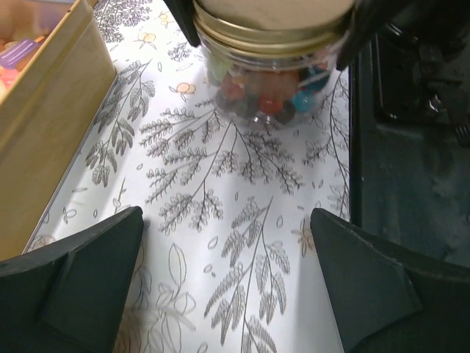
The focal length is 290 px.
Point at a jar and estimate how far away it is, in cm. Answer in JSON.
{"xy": [268, 75], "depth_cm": 14.4}
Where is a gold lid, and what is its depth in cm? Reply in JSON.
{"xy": [236, 32], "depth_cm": 12.9}
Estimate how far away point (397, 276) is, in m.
0.074
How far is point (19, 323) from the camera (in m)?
0.063
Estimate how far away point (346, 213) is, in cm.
15.6
